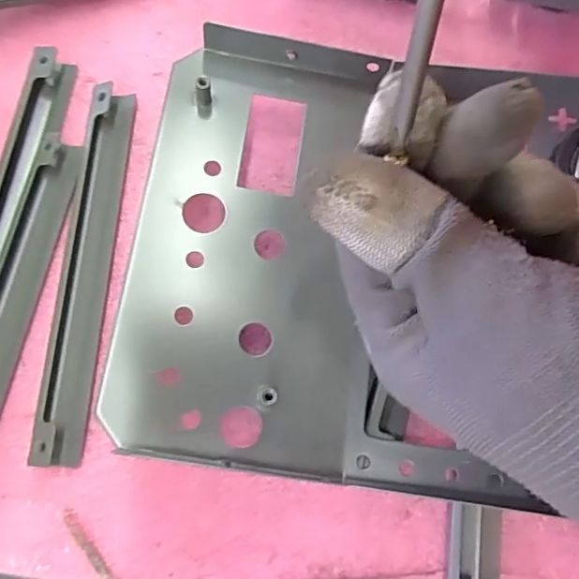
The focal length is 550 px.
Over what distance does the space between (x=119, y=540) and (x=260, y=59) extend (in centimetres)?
18.3

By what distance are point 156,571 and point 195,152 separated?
0.15 m

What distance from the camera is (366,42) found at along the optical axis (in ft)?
0.78

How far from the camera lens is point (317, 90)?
0.21 m

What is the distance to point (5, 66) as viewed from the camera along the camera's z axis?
0.784ft

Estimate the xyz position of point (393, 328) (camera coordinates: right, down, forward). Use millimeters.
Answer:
(28, 10, 149)

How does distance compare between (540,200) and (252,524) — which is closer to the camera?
(540,200)

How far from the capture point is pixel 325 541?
18.7 centimetres

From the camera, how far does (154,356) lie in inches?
7.14

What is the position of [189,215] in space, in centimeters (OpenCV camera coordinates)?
(-3.5, -2.6, 19.6)

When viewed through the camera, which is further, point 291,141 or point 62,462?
point 291,141

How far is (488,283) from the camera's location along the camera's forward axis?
120 millimetres

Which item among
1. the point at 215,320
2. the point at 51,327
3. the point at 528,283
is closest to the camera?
the point at 528,283

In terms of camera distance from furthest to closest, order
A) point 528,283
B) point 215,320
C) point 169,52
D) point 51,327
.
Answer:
point 169,52, point 51,327, point 215,320, point 528,283

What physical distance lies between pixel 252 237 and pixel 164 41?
10.8 centimetres

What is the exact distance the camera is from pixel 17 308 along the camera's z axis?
20.9cm

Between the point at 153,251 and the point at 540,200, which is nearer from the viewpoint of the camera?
the point at 540,200

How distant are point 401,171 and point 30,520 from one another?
16.8cm

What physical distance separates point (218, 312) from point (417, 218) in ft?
0.28

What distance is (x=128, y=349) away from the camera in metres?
0.18

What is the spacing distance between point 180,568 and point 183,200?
12.6 centimetres

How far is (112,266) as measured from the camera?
214 millimetres

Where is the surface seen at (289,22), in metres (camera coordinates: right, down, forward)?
(0.000, -0.117, 0.241)
